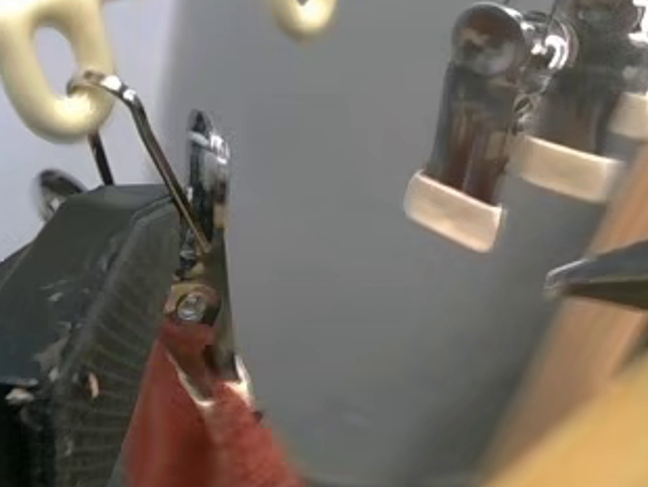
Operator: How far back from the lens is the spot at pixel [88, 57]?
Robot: about 123 millimetres
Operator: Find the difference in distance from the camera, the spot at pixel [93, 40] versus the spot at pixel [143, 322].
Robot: about 33 millimetres
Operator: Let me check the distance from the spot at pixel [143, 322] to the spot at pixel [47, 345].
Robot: about 20 millimetres
